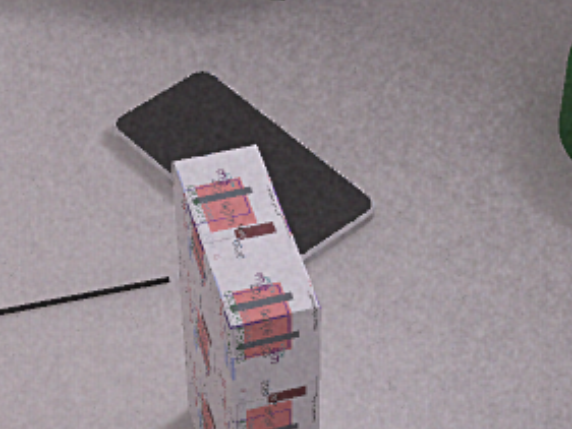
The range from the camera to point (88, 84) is 1052mm.
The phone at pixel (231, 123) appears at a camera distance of 1018mm.
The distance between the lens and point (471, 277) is 951mm.
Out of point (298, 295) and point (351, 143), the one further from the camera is point (351, 143).
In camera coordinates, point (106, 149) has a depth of 1016mm.
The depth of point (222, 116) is 1022mm.
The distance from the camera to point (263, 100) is 1042mm.
